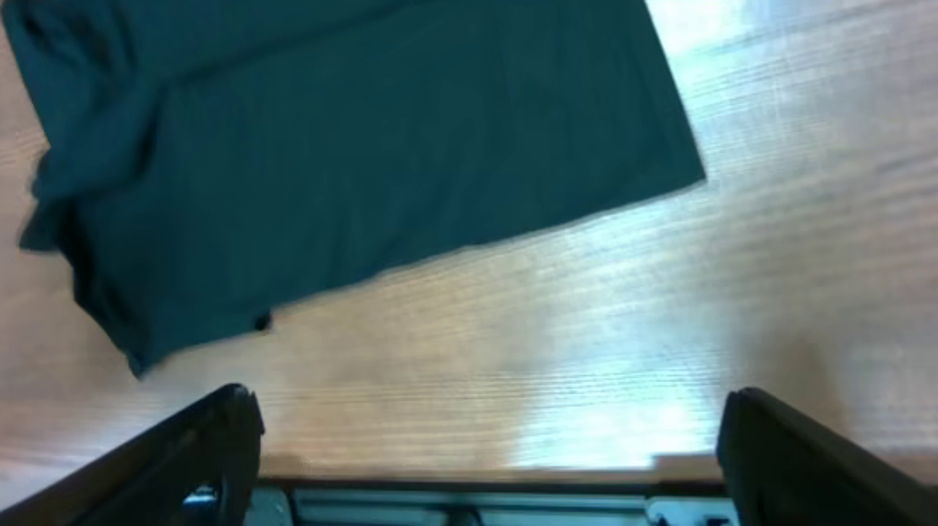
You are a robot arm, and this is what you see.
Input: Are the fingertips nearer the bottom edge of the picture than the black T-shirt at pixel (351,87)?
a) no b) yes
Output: b
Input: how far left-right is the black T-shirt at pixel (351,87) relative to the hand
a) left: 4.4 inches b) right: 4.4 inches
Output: a
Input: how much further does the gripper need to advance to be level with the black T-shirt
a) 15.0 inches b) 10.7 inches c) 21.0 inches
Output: a
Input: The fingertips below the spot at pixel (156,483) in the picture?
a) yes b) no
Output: b
